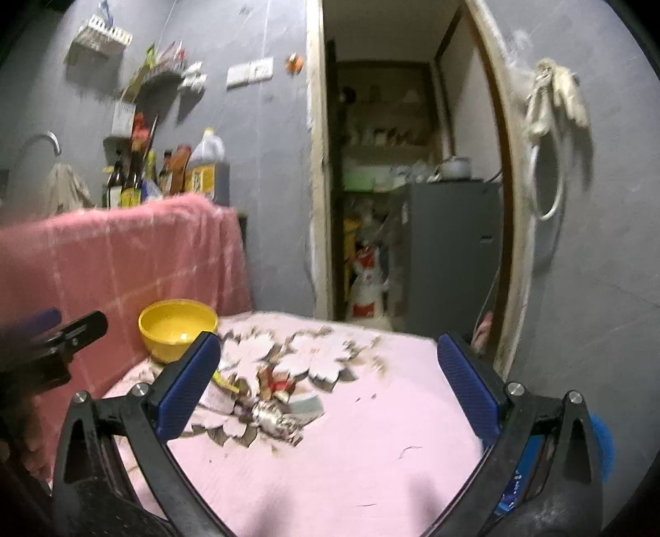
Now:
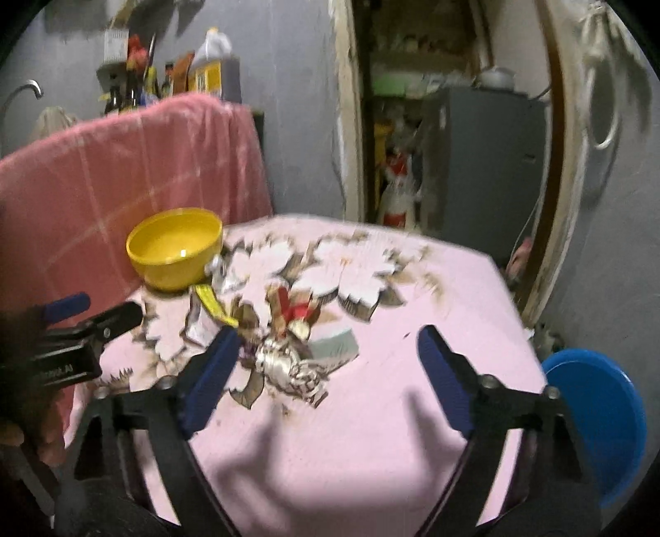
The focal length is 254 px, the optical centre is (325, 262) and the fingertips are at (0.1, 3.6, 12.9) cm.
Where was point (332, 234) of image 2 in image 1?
[303, 330]
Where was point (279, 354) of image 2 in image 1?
[269, 410]
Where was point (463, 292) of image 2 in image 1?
[403, 368]
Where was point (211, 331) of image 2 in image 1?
[216, 396]
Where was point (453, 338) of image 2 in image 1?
[393, 399]
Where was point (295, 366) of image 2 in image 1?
[280, 418]
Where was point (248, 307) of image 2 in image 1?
[243, 381]
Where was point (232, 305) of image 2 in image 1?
[230, 379]
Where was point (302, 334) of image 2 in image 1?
[284, 398]
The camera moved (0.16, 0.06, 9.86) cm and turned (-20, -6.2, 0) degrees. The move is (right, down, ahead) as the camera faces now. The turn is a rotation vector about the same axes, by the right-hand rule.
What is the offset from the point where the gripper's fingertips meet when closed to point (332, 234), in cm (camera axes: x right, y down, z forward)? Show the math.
In image 1: (303, 330)
Lens distortion: small
Without the rotation = (303, 330) rotated by (20, 6.2, 0) degrees = (331, 240)
Shift in y = 240 - 234 = 6 px, too small to triangulate
Depth by eye ≈ 33.5 cm
Right of the camera = (x - centre x) · depth / focal length = (332 - 325) · 33.5 / 254 = 0.9 cm
Down from the camera = (y - centre y) · depth / focal length = (234 - 262) · 33.5 / 254 = -3.7 cm
Offset = (right, down, depth) - fingertips = (0.9, -3.7, 33.5) - (0.1, 3.6, 12.9) = (0.8, -7.3, 20.6) cm
Between the fingers? no
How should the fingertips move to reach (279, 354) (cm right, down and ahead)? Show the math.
In image 1: (269, 410)
Lens distortion: too large to triangulate
Depth by eye ≈ 17.1 cm
Right of the camera ≈ -3.3 cm
Down from the camera ≈ 6.5 cm
Offset = (right, down, depth) - fingertips = (-3.3, 6.5, 17.1) - (0.1, 3.6, 12.9) = (-3.4, 2.9, 4.2) cm
Between the fingers? no
